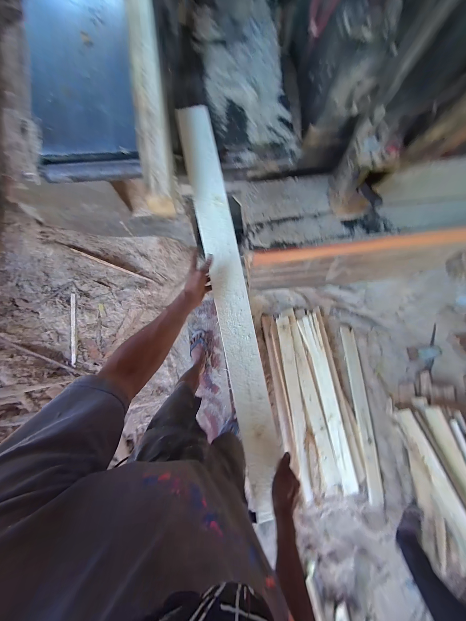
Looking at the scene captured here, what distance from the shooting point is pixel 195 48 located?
0.651 meters

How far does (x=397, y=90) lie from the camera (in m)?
0.501

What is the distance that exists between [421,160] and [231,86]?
824 millimetres

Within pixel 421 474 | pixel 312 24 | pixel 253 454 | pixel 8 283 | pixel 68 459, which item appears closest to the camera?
pixel 68 459

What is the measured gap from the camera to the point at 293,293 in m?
1.526

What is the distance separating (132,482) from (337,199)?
0.996 meters

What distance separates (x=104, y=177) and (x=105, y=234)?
0.551 meters

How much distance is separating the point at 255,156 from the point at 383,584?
232.9 cm

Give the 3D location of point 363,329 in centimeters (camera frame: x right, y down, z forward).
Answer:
(97.6, 14.4, 158.2)

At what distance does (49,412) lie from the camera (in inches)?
9.64

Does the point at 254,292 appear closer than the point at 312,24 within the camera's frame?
No

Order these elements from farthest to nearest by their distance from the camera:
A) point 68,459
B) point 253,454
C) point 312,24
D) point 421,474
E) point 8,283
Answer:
point 421,474
point 8,283
point 312,24
point 253,454
point 68,459

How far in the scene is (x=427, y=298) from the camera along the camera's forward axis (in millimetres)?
1479

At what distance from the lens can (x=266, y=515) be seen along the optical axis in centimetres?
54.2

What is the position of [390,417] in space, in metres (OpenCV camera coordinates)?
(1.053, 0.717, 1.418)

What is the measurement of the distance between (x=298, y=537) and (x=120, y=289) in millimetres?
1838

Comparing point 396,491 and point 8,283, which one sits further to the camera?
point 396,491

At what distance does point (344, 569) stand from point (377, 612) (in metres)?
0.265

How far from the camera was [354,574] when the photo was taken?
1.281m

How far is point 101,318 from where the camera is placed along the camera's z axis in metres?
1.180

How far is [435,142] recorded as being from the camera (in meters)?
0.802

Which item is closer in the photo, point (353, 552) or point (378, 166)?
point (378, 166)

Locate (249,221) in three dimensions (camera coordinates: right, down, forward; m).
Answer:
(0.069, -0.378, 0.899)
